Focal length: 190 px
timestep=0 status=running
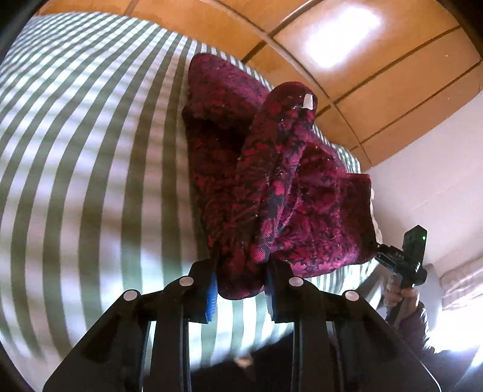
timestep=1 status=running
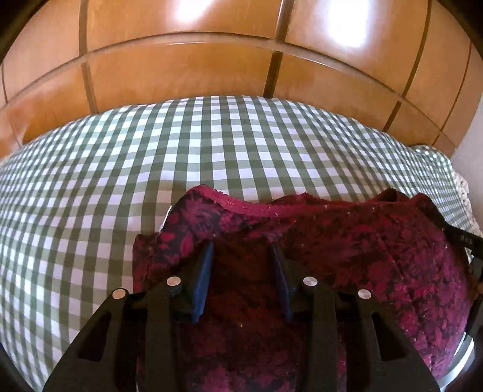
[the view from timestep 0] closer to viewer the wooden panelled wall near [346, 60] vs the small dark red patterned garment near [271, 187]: The small dark red patterned garment.
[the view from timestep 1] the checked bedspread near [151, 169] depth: 7.5 in.
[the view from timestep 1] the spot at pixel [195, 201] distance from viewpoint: 4.8 in.
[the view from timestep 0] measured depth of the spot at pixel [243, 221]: 4.1 in.
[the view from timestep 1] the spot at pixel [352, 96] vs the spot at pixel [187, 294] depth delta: 9.7 in.
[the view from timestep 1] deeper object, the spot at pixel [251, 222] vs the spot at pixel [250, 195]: The spot at pixel [250, 195].
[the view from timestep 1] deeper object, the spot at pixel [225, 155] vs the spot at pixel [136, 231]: The spot at pixel [225, 155].
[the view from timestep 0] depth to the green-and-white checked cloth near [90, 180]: 3.8 in.
